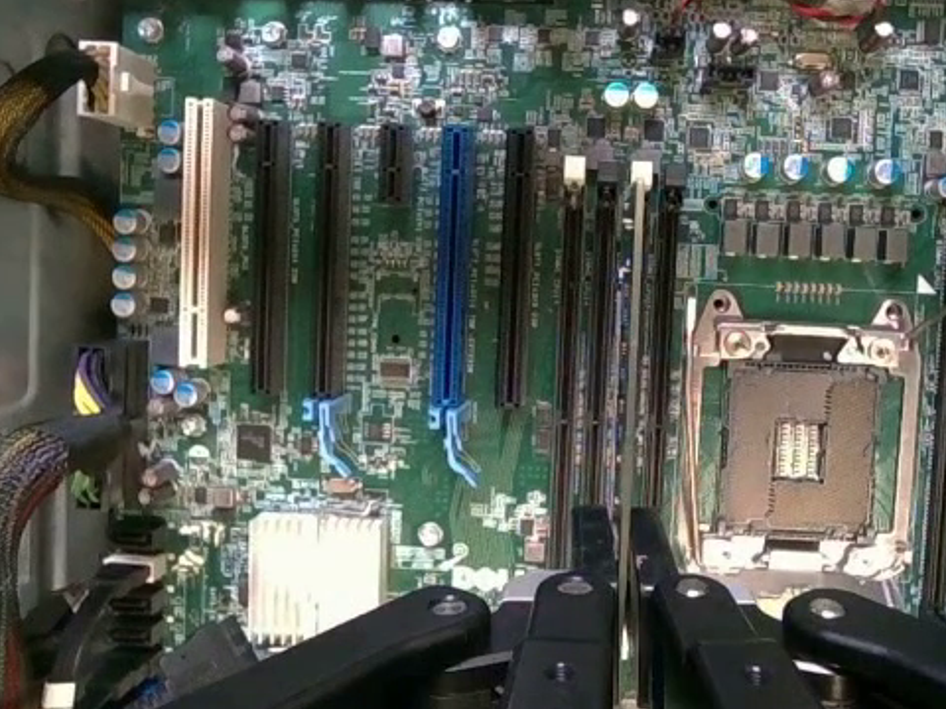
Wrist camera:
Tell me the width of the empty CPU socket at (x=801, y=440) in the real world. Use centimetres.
4.8 cm
